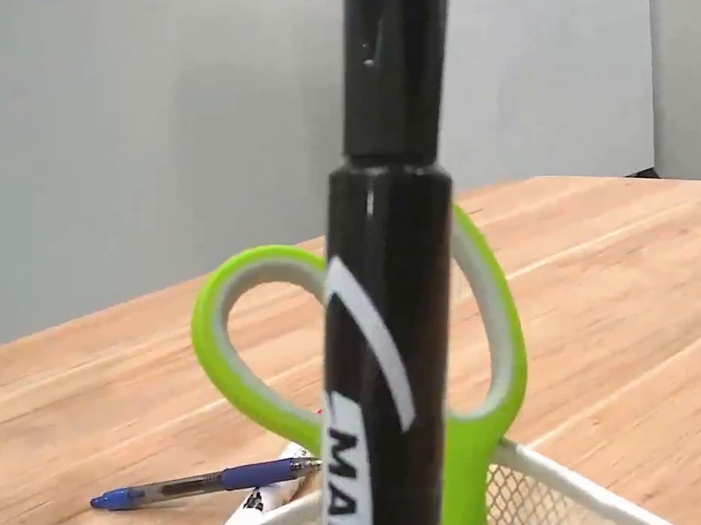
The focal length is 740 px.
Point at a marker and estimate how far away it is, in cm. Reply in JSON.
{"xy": [390, 220], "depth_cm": 9.8}
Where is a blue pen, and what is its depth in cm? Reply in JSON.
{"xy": [282, 470], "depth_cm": 35.3}
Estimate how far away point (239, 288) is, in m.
0.174
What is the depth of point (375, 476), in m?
0.106
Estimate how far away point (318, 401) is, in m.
0.471
